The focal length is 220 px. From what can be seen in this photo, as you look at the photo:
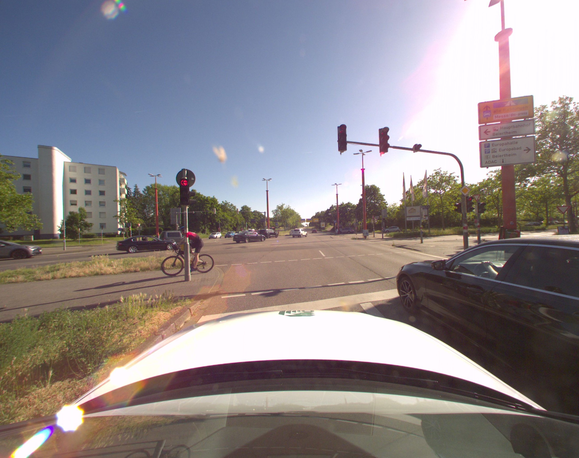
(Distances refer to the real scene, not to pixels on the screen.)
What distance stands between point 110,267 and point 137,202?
285 ft

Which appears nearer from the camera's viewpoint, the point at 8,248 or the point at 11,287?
the point at 11,287

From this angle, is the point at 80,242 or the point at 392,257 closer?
the point at 392,257

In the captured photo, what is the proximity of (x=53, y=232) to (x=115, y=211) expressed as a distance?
12.2 metres

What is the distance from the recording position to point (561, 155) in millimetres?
20931

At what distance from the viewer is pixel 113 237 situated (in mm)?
50514

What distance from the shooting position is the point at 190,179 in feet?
22.7

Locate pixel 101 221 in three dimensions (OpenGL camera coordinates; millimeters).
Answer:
(-48974, 1702, -55346)

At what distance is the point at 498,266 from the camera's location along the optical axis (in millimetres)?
2371

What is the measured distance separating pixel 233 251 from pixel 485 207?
59.1 feet

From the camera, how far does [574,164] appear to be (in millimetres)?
21563

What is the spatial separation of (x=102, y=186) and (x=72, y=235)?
18.3 metres

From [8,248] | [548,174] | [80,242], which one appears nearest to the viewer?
[8,248]

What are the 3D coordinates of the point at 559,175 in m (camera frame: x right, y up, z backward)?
(30.10, 5.80, -24.55)

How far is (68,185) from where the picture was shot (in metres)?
52.4

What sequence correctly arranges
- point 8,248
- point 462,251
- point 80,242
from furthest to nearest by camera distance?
point 80,242, point 8,248, point 462,251

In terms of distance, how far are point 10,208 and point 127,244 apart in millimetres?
38842

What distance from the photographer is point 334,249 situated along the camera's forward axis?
1621 cm

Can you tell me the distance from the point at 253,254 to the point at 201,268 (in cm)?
611

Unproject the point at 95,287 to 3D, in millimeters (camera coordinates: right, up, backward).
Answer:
(-5838, -1724, -6381)

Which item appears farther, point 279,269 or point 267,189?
point 267,189

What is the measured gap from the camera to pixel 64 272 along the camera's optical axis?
838 centimetres

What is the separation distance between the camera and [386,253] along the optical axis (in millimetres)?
13051
